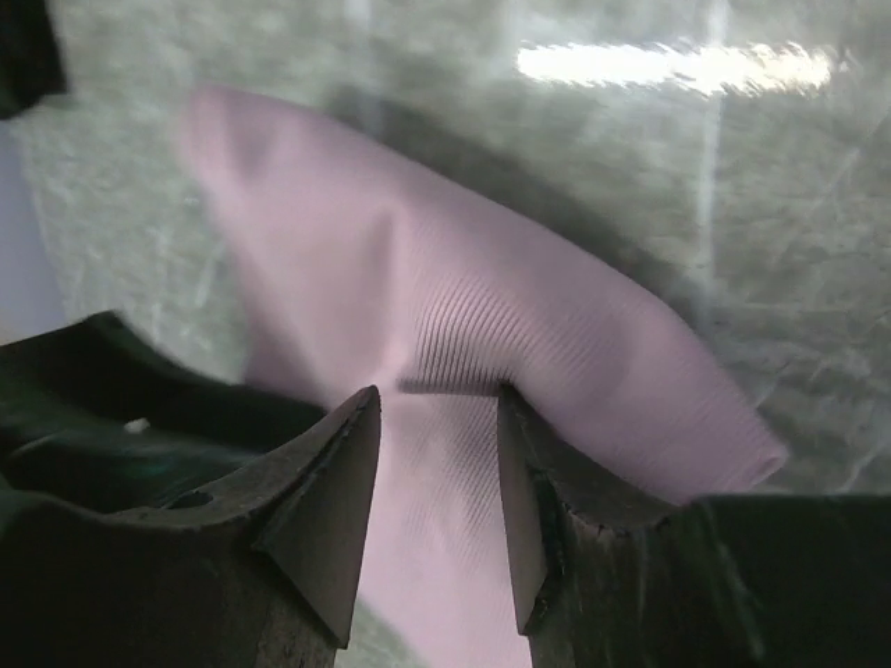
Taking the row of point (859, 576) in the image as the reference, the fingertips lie above it.
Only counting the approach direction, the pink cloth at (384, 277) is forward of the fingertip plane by 2.4 centimetres.
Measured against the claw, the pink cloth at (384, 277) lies left.
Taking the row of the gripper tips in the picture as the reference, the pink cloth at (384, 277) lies above it.
